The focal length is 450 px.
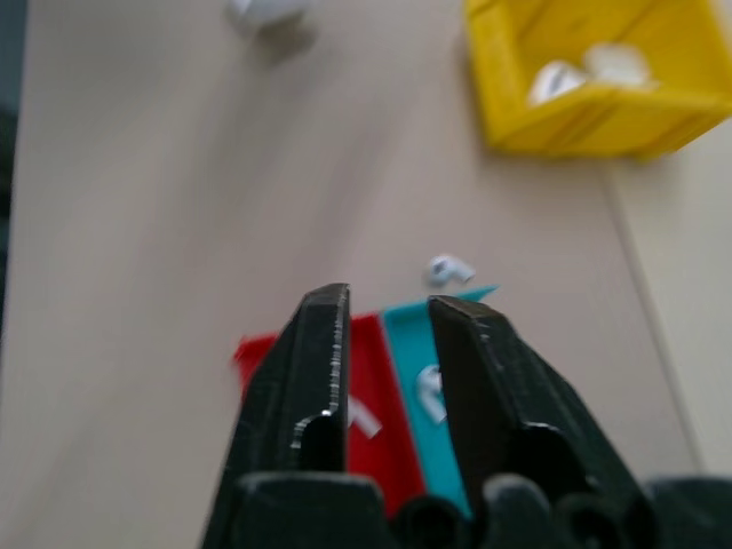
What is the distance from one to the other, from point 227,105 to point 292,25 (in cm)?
8.1

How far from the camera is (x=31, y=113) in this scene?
0.778 feet

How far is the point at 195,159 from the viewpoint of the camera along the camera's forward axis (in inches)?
9.98

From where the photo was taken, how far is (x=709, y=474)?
26.7 cm

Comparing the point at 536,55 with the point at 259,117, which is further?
the point at 536,55

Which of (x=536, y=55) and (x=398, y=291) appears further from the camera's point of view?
(x=536, y=55)

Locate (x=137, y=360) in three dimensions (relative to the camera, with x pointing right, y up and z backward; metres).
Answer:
(-0.105, -0.040, -0.210)

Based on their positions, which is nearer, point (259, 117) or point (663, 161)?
point (259, 117)

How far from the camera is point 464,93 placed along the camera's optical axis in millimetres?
321

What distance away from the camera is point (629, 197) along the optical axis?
0.326 meters

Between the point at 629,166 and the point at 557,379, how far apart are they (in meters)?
0.334

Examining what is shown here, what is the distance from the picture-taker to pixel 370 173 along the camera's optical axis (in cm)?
28.1

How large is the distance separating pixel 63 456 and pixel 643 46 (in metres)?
0.463

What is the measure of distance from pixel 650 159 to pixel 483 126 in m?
0.138

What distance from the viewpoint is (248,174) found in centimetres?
25.9

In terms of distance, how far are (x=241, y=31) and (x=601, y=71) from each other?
0.871ft

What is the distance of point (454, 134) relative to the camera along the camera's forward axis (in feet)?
1.008

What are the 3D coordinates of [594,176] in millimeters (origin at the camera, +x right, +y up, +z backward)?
(168, 71, -325)

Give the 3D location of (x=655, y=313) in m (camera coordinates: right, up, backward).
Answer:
(0.194, -0.026, -0.296)

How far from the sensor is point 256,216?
25.2 centimetres

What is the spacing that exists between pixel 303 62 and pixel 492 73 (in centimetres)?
12.6
